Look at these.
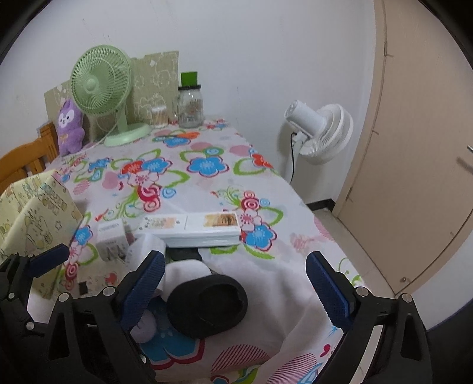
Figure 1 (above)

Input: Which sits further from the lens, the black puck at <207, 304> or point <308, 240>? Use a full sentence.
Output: Between point <308, 240> and the black puck at <207, 304>, the one lying at greater depth is point <308, 240>.
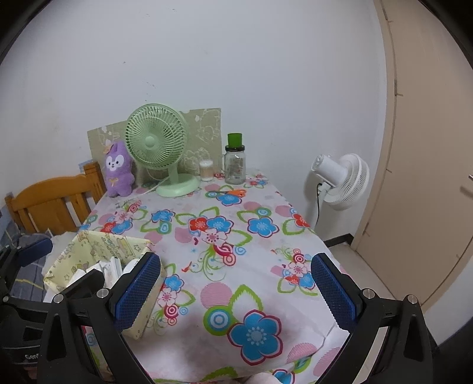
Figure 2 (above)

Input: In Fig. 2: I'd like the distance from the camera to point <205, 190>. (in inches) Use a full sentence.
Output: Along the camera's viewing axis, point <205, 190> is 25.4 inches out.
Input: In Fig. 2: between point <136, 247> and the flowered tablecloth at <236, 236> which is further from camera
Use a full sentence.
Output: Between point <136, 247> and the flowered tablecloth at <236, 236>, the object deeper in the scene is the flowered tablecloth at <236, 236>.
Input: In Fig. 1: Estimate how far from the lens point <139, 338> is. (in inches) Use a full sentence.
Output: The camera is separated from point <139, 338> by 4.3 inches.
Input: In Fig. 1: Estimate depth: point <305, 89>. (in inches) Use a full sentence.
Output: The depth of point <305, 89> is 26.9 inches.
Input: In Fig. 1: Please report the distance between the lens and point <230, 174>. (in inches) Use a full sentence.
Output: The depth of point <230, 174> is 12.9 inches.
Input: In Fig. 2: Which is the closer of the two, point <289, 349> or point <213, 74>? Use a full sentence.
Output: Checking point <289, 349> against point <213, 74>, the one with less depth is point <289, 349>.
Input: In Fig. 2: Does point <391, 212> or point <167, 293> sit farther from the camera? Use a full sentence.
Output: Seen from the camera, of point <391, 212> and point <167, 293> the further one is point <391, 212>.
